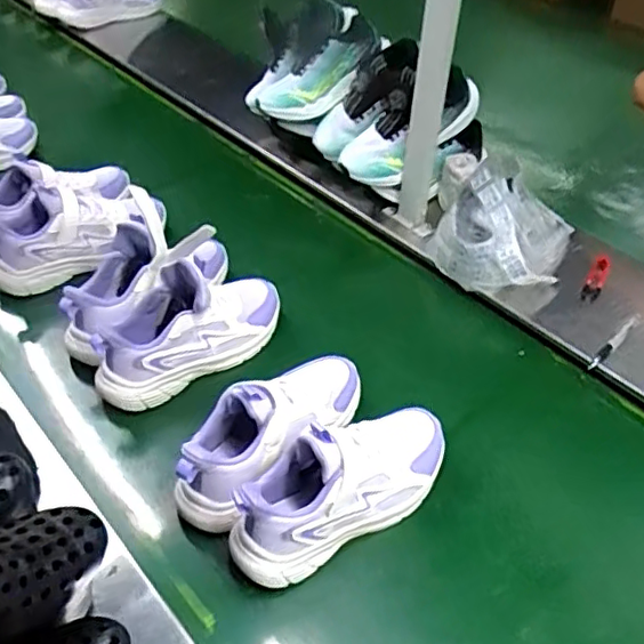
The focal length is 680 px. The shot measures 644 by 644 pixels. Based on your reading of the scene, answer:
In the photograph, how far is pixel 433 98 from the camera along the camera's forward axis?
0.902m

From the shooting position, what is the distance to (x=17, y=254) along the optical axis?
903mm

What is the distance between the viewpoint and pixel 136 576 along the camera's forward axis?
61.2 centimetres

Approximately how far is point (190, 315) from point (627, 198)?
2046 mm

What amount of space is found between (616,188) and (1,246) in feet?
7.033

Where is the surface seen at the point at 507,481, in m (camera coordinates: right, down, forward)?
(0.203, 0.175, 0.744)

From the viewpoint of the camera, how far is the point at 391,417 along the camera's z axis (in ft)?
2.384

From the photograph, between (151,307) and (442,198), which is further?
(442,198)

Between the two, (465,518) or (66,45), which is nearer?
(465,518)

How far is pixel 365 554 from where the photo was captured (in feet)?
2.205

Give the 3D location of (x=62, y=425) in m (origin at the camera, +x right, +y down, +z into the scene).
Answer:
(-0.412, 0.164, 1.075)

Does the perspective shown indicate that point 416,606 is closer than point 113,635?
No

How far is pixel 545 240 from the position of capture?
0.948 metres

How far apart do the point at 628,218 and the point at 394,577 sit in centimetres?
193.9

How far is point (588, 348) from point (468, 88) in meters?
0.409

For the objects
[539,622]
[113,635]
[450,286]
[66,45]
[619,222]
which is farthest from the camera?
[619,222]

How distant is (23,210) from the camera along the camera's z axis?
3.117ft

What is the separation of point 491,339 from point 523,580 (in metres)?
0.344

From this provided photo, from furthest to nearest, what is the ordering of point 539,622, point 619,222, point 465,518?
point 619,222 > point 465,518 > point 539,622

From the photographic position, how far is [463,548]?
67.7 cm

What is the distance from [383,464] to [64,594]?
31.0 centimetres

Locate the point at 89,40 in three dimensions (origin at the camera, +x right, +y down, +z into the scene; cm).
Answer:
(-55.2, -66.9, 161.1)

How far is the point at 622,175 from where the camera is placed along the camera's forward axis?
95.59 inches
